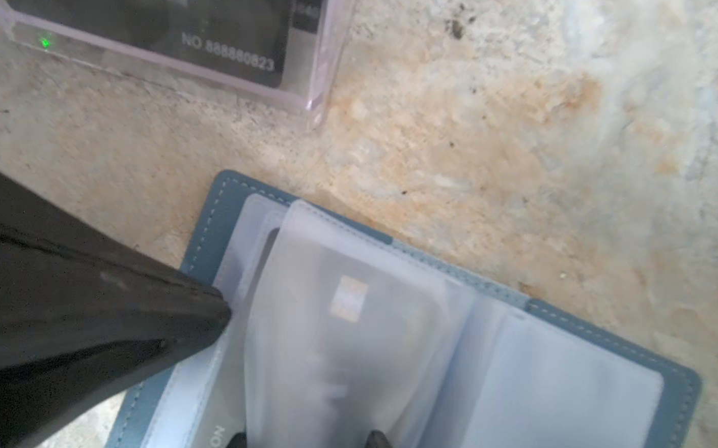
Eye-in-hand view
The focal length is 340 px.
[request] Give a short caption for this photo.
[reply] Open card holder on a stone-like surface
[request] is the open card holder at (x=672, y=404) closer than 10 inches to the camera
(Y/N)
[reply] Y
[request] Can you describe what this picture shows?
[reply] An open blue-grey card holder with clear plastic sleeves lies on a mottled stone-like surface, with a dark gripper part over its left side and a clear-edged case holding a dark card at the top left.
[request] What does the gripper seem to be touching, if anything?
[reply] Apparently a plastic sleeve of the card holder
